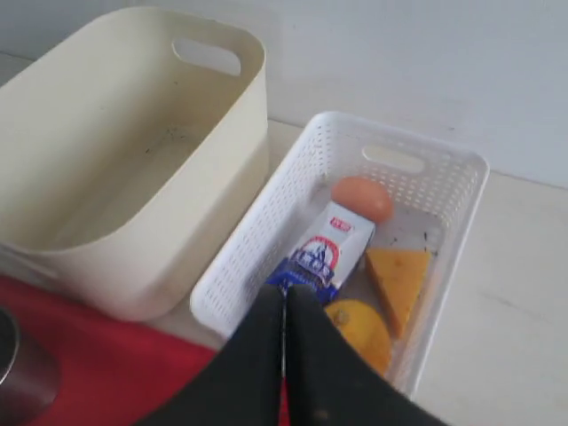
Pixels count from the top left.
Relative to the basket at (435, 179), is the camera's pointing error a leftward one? yes
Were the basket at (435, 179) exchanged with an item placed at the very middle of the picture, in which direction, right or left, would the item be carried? right
